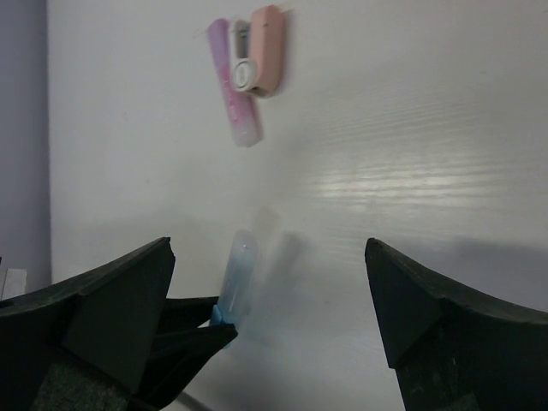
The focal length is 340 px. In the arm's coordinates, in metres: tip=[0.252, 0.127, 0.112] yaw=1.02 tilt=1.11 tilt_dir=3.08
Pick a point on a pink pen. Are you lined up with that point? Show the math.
Pink pen: at (233, 81)
Spot straight below the gripper: (374, 236)
Gap right in the picture ≈ -0.104 m
Gap up in the picture ≈ 0.122 m
Picture right, in the arm's axes = (cos(yaw), sin(yaw)) = (cos(1.02), sin(1.02)) = (0.523, 0.852)
Picture up, in the arm's axes = (-sin(yaw), cos(yaw)) = (-0.852, 0.523)
Move = gap right × picture right + gap up × picture up = -0.104 × (0.523, 0.852) + 0.122 × (-0.852, 0.523) = (-0.158, -0.025) m
New position = tip + move = (0.252, 0.127) + (-0.158, -0.025) = (0.094, 0.102) m
Length of the move = √((-0.158)² + (-0.025)²) = 0.160 m
Lined up (within 0.02 m)? 0.160 ≥ 0.02, so no
